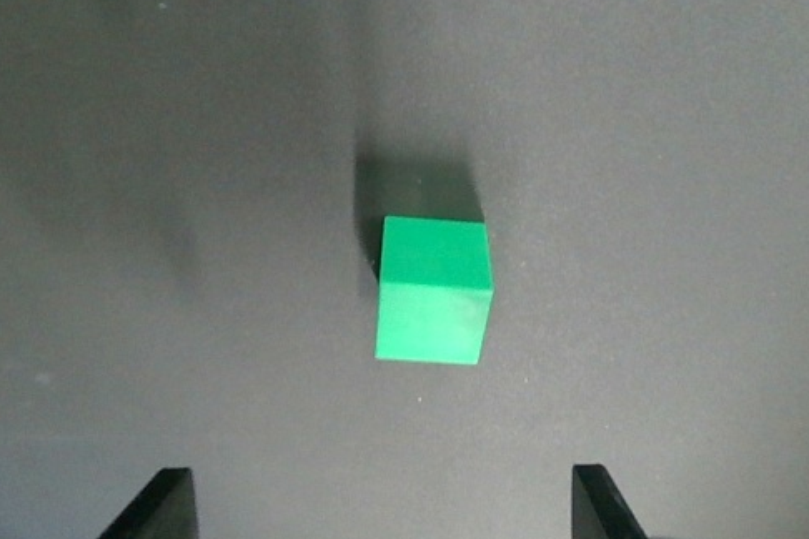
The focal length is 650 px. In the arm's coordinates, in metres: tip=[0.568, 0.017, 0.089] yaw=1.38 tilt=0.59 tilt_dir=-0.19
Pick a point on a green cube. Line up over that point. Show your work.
Green cube: pixel (438, 286)
Where the gripper would land: (391, 339)
Offset right in the picture: about 0.015 m
Offset up in the picture: about 0.023 m
Picture right, in the arm's axes = (cos(yaw), sin(yaw)) = (cos(1.38), sin(1.38)) = (0.190, 0.982)
Picture up, in the arm's axes = (-sin(yaw), cos(yaw)) = (-0.982, 0.190)
Move = offset right * picture right + offset up * picture up = 0.015 * (0.190, 0.982) + 0.023 * (-0.982, 0.190) = (-0.020, 0.019) m
New position = tip + move = (0.568, 0.017) + (-0.020, 0.019) = (0.548, 0.036) m
Distance to move = sqrt((-0.020)^2 + 0.019^2) = 0.028 m
Lined up already (within 0.02 m)? 0.028 >= 0.02, so no
